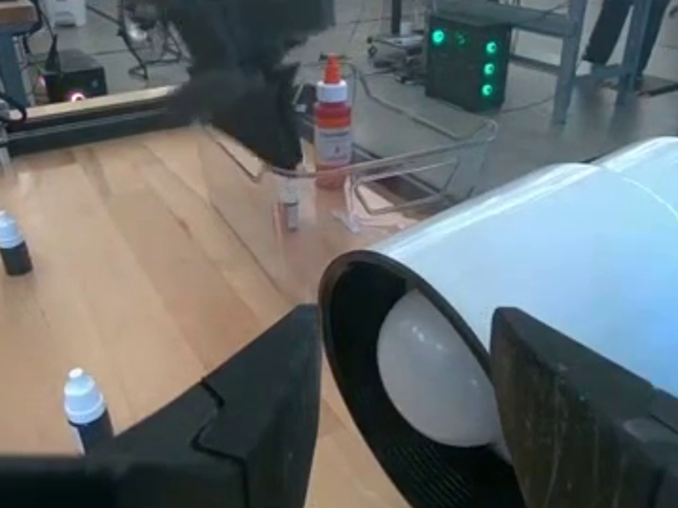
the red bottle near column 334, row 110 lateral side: Left.
